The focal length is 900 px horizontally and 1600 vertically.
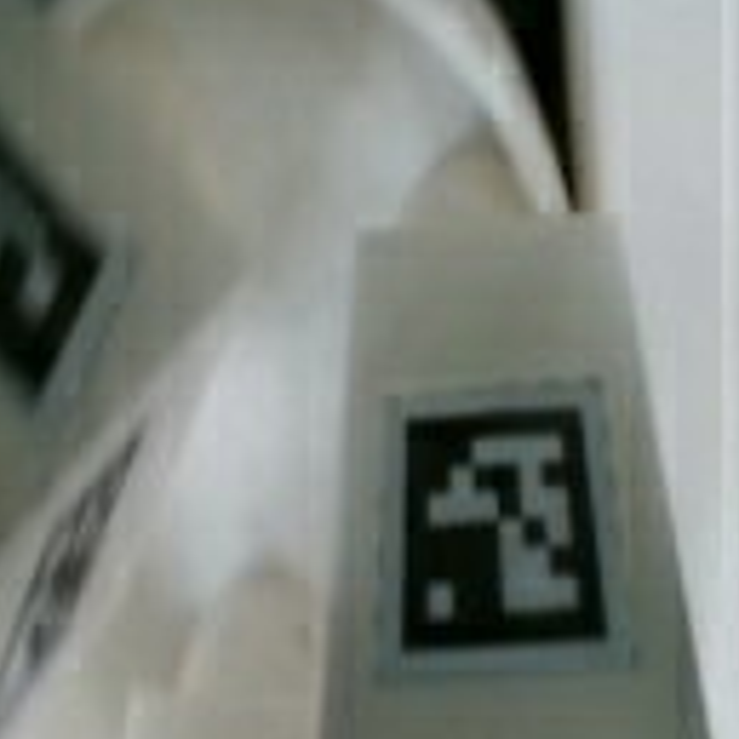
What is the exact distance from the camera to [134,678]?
0.164 m

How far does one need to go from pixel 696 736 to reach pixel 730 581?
0.066 m

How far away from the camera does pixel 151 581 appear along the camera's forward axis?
0.163 metres

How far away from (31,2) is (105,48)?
12 millimetres

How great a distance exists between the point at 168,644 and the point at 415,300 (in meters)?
0.085

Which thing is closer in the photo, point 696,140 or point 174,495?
point 696,140

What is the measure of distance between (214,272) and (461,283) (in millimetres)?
39

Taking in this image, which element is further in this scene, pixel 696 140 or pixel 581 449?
pixel 696 140

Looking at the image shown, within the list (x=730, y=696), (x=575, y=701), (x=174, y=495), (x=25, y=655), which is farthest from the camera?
(x=174, y=495)

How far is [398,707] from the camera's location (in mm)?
77

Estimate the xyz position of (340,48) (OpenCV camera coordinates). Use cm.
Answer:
(-0.4, -2.7, 13.8)

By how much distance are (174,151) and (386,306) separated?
0.155ft

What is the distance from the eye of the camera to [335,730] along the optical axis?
0.252 feet

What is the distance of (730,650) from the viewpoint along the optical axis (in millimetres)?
135

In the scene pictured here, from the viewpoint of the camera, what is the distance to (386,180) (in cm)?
14.4

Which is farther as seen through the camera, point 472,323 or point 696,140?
point 696,140

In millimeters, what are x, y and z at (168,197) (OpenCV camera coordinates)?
(-26, -13, 121)

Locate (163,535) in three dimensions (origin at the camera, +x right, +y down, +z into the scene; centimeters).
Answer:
(-3.6, 1.6, 16.2)

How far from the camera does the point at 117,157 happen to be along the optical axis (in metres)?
0.116

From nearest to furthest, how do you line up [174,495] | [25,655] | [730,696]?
[25,655]
[730,696]
[174,495]

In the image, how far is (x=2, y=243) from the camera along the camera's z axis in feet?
0.307

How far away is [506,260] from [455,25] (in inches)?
1.00

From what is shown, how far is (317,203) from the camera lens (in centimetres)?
14.6
